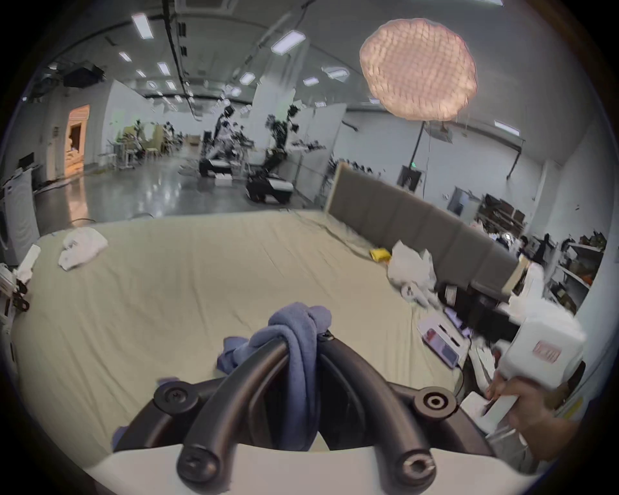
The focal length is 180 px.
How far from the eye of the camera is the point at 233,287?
465 millimetres

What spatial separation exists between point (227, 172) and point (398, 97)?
10.976 ft

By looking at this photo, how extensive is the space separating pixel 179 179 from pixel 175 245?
130.94 inches

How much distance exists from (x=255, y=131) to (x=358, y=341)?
572.3cm

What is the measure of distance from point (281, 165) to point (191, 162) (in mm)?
2693

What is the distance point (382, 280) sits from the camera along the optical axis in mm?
688

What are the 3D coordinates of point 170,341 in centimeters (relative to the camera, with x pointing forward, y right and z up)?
(27.2, -28.8, -19.3)

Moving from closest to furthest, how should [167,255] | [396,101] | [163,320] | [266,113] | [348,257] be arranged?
[163,320] < [167,255] < [348,257] < [396,101] < [266,113]

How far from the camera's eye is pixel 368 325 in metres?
0.471

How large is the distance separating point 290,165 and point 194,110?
4.420 m

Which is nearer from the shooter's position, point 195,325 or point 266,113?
point 195,325

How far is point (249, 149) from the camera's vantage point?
11.153ft

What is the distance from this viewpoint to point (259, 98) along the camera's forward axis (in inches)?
159.05

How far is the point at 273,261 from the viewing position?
61.9 cm

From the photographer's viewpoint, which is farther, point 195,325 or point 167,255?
point 167,255

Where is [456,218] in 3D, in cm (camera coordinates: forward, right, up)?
(60.9, 62.7, 12.5)

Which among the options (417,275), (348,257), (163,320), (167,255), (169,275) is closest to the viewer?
(163,320)

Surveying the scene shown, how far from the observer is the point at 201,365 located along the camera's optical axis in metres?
0.261

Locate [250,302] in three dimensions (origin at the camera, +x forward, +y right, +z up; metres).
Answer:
(0.437, -0.153, -0.140)

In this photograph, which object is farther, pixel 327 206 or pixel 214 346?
pixel 327 206

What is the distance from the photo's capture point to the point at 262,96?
4.037m

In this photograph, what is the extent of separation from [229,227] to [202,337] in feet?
1.763

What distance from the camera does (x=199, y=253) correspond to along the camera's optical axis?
0.541 m
